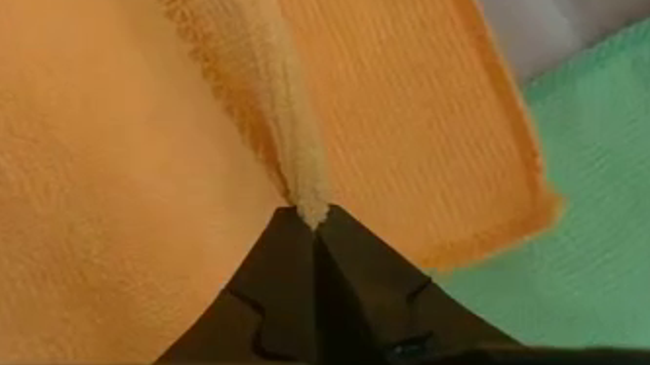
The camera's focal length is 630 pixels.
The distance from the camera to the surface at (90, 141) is six inches.
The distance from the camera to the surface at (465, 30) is six inches.
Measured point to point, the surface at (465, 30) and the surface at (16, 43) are four inches apart.
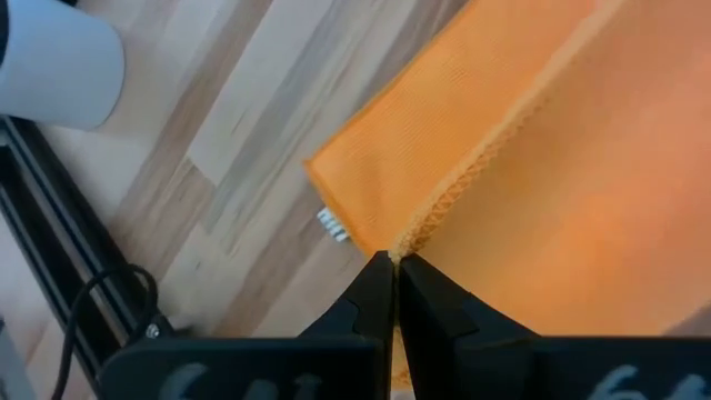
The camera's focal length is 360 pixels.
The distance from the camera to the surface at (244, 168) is nine inches.
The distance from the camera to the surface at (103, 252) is ten inches.
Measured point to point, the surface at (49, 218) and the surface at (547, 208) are fifteen inches apart.
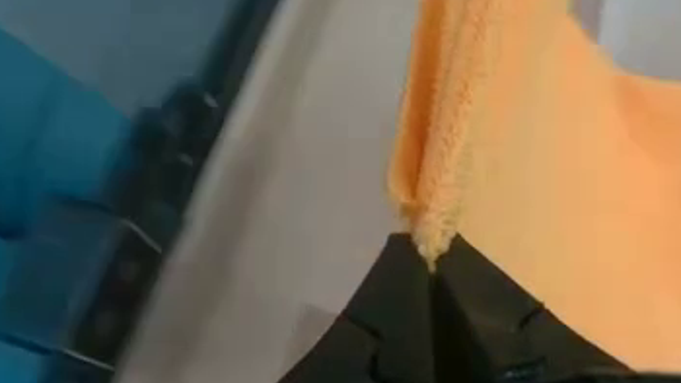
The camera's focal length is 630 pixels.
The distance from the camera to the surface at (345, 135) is ten inches.
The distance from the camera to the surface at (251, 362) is nine inches.
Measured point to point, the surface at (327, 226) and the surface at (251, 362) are two inches apart.
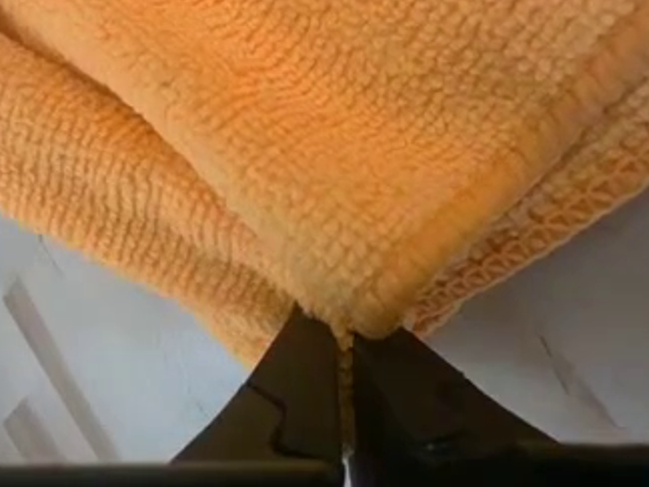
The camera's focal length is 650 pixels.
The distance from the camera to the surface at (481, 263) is four inches.
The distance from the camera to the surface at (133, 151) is four inches.
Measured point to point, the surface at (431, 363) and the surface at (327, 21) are two inches apart.
